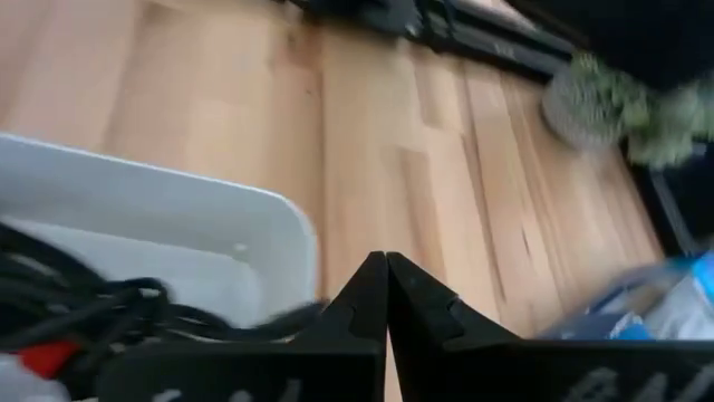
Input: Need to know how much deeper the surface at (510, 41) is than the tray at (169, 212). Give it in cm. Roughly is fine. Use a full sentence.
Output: Measured from the camera, the surface at (510, 41) sits behind the tray at (169, 212) by 22 cm.
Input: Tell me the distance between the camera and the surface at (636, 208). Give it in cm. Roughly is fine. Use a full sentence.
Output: The depth of the surface at (636, 208) is 40 cm.
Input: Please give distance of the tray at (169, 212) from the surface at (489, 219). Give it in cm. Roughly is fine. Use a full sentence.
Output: The 3D distance between the tray at (169, 212) and the surface at (489, 219) comes to 24 cm.
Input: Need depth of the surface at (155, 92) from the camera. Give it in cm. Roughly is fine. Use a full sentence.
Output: The estimated depth of the surface at (155, 92) from the camera is 23 cm.
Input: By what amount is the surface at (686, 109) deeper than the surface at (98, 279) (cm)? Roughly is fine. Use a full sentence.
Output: Taking the surface at (98, 279) as the reference, the surface at (686, 109) is farther away by 12 cm.
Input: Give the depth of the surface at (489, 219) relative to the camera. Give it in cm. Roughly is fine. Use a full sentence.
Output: The camera sees the surface at (489, 219) at a depth of 31 cm.
